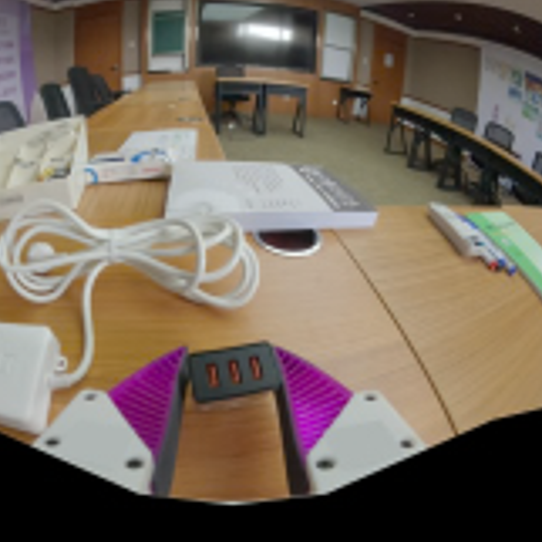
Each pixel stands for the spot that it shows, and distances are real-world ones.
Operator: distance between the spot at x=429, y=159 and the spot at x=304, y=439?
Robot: ~4.22 meters.
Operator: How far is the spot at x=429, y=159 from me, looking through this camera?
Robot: ~3.37 meters.
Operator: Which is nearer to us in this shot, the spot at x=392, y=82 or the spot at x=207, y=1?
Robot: The spot at x=207, y=1.
